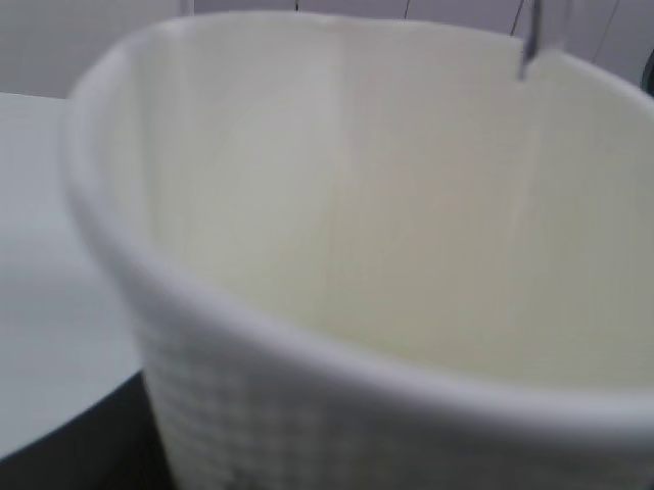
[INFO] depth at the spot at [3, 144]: 41.7 cm
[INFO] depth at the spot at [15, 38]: 60.9 cm
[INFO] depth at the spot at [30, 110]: 47.7 cm
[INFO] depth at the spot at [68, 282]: 29.9 cm
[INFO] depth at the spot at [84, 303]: 28.7 cm
